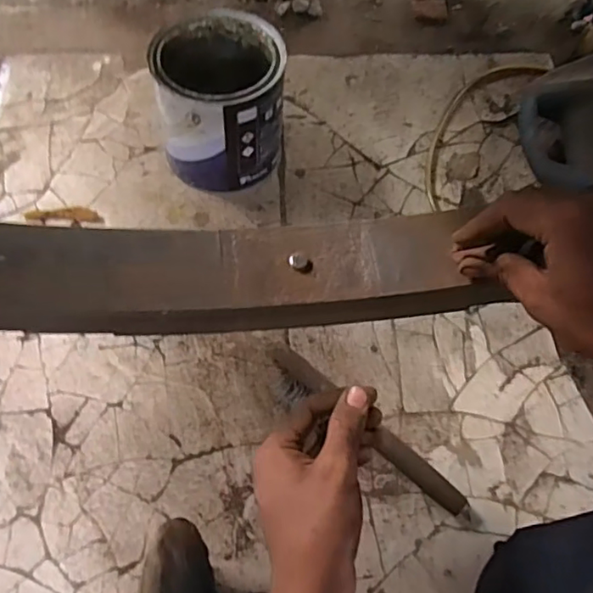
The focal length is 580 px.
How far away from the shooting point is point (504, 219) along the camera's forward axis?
341mm

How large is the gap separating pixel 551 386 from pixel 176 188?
479mm

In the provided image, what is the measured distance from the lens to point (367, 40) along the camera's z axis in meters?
0.827

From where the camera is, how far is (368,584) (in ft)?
1.715

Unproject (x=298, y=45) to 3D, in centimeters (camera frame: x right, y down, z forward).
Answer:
(0.3, -37.1, 83.9)

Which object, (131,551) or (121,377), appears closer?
(131,551)

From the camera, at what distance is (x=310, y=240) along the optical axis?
1.319 ft

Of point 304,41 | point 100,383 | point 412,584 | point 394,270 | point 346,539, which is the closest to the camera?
point 346,539

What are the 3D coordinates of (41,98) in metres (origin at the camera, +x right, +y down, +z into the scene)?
(-0.335, -0.260, 0.742)

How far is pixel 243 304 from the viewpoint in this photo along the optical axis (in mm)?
376

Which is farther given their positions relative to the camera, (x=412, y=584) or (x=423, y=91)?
(x=423, y=91)

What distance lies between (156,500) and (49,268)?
288 millimetres

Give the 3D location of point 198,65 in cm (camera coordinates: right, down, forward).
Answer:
(-11.8, -27.9, 68.4)

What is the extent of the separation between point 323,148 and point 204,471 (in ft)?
1.373

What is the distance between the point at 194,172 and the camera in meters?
0.681

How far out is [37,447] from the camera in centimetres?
56.2

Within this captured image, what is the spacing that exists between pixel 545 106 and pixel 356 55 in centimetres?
26.9

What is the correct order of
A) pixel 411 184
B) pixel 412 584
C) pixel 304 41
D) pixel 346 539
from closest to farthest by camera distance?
pixel 346 539, pixel 412 584, pixel 411 184, pixel 304 41

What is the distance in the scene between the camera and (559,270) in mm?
321

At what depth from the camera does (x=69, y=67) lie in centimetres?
76.9

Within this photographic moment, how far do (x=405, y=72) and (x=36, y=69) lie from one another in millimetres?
506

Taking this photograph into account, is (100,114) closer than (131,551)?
No

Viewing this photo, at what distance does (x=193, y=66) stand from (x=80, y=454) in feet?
1.494
